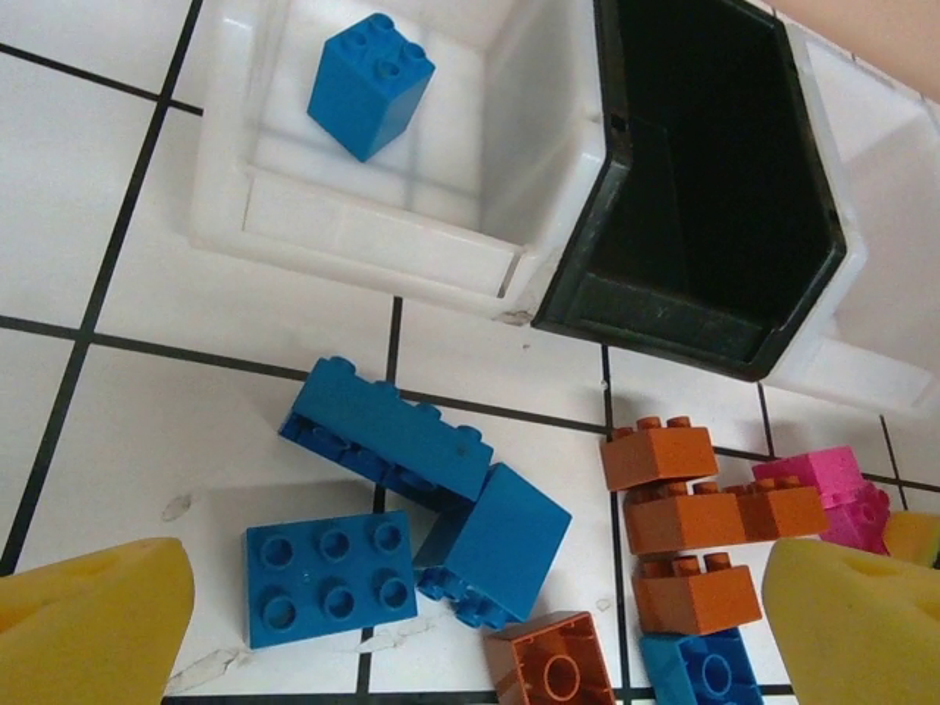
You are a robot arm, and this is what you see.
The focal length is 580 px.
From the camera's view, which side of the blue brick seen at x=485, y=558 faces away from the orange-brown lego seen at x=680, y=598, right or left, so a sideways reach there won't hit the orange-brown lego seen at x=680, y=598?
left
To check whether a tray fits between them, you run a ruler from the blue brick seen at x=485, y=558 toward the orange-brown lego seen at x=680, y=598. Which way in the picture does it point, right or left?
right
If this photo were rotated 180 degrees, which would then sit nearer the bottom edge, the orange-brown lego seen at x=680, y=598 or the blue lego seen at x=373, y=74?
the blue lego
